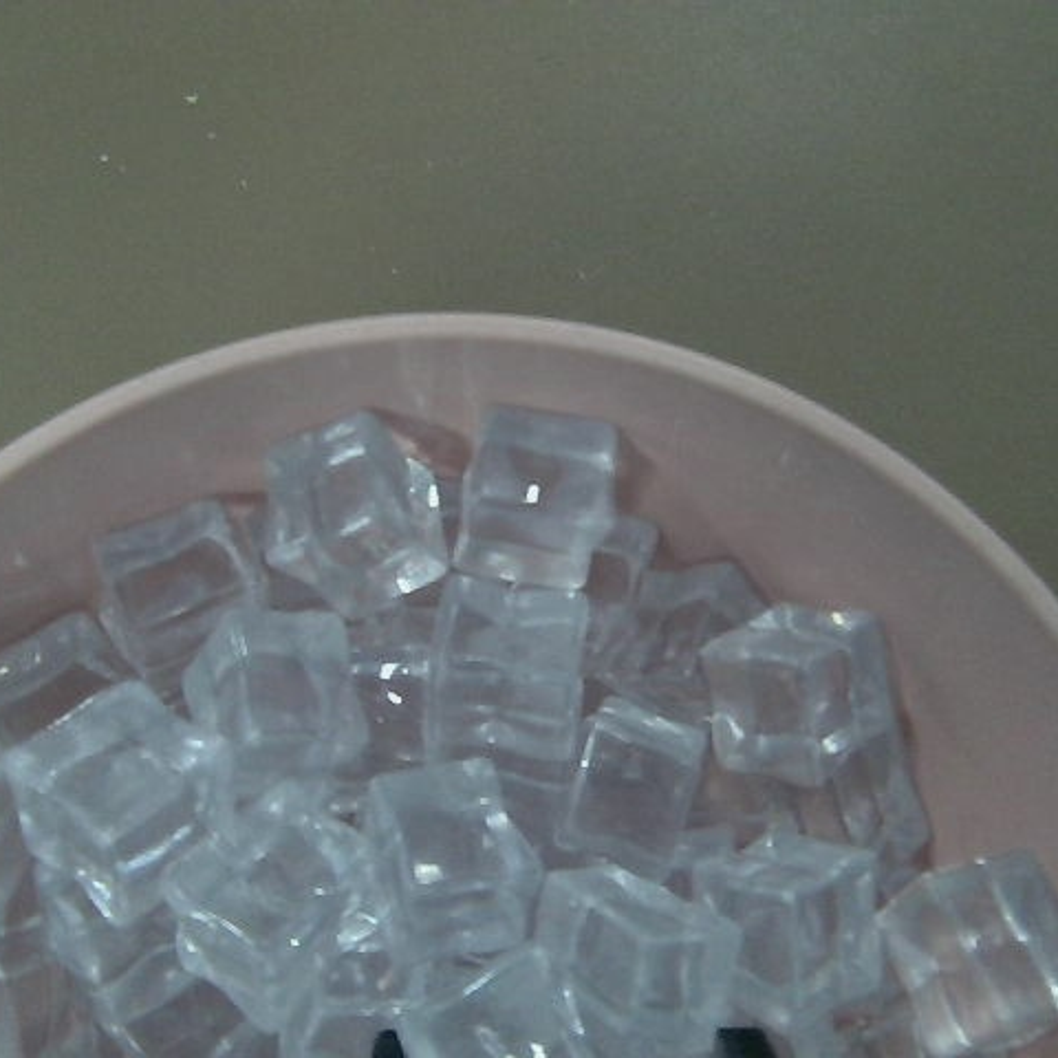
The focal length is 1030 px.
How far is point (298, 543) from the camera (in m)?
0.160
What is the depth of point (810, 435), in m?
0.148
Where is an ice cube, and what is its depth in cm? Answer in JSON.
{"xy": [353, 530], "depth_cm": 16.2}
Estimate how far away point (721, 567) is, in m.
0.179
